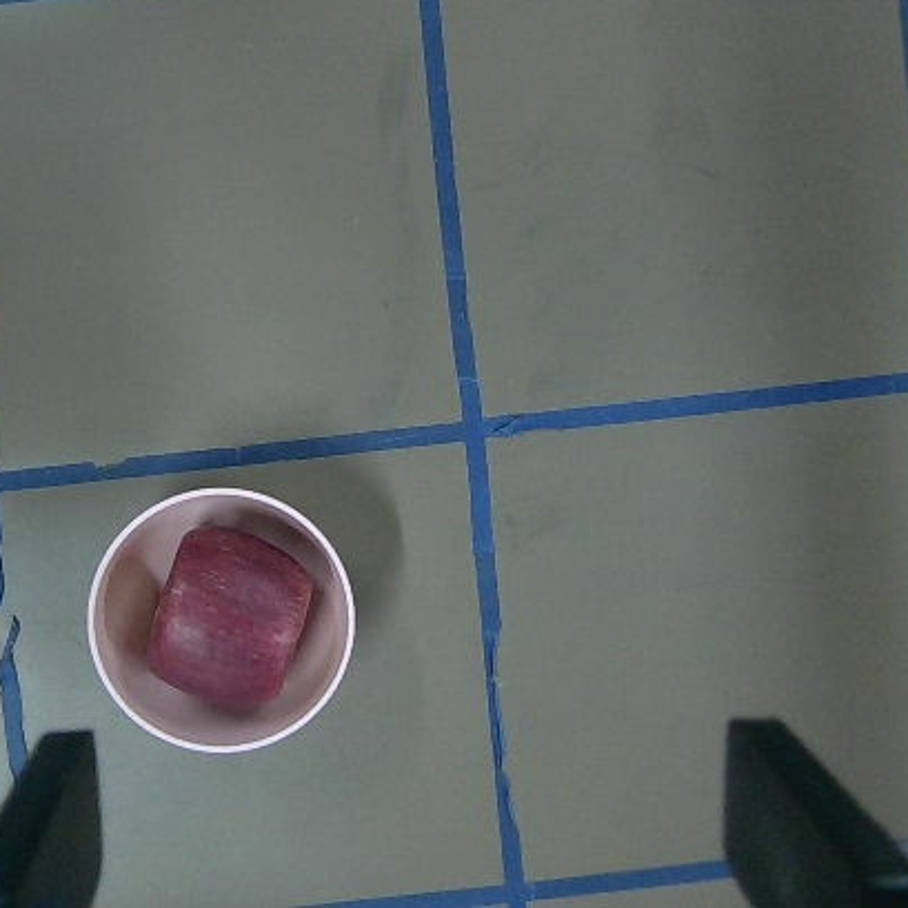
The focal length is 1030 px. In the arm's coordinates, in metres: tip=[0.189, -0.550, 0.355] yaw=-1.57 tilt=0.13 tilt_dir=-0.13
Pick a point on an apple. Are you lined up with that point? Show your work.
Apple: at (231, 616)
Spot straight below the gripper: (349, 509)
Gap right in the image: about -0.055 m
Gap up in the image: about -0.040 m
Image right, in the arm's axes = (cos(yaw), sin(yaw)) = (cos(-1.57), sin(-1.57)) = (0.001, -1.000)
Image up, in the arm's axes = (-sin(yaw), cos(yaw)) = (1.000, 0.001)
Move = gap right * image right + gap up * image up = -0.055 * (0.001, -1.000) + (-0.040) * (1.000, 0.001) = (-0.040, 0.055) m
Goal = tip + move = (0.189, -0.550) + (-0.040, 0.055) = (0.149, -0.495) m
Length of the move = sqrt((-0.040)^2 + 0.055^2) = 0.068 m
Lined up (within 0.02 m)? 0.068 >= 0.02, so no
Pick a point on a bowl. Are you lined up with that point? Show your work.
Bowl: at (120, 676)
Spot straight below the gripper: (349, 509)
Gap right in the image: about -0.107 m
Gap up in the image: about -0.069 m
Image right, in the arm's axes = (cos(yaw), sin(yaw)) = (cos(-1.57), sin(-1.57)) = (0.001, -1.000)
Image up, in the arm's axes = (-sin(yaw), cos(yaw)) = (1.000, 0.001)
Move = gap right * image right + gap up * image up = -0.107 * (0.001, -1.000) + (-0.069) * (1.000, 0.001) = (-0.069, 0.107) m
Goal = tip + move = (0.189, -0.550) + (-0.069, 0.107) = (0.120, -0.443) m
Length of the move = sqrt((-0.069)^2 + 0.107^2) = 0.127 m
Lined up (within 0.02 m)? 0.127 >= 0.02, so no
